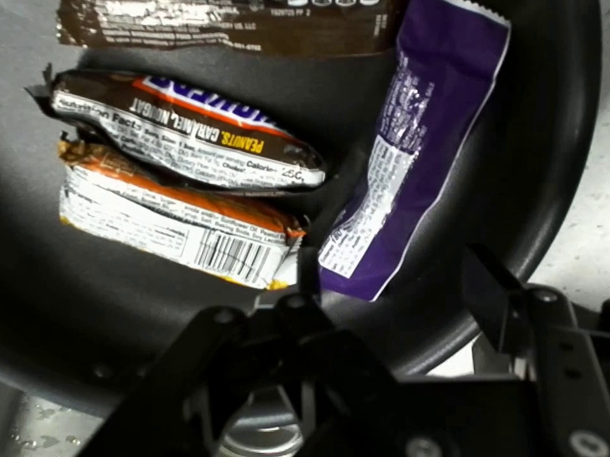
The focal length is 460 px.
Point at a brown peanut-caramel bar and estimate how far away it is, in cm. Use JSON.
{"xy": [194, 136], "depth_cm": 19.9}
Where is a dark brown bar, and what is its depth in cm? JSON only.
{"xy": [233, 28], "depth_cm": 16.4}
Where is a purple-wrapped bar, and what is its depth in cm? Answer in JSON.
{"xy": [436, 127], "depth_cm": 17.9}
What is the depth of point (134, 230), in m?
0.21
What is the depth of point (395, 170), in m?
0.19
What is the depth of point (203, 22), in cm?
16.3
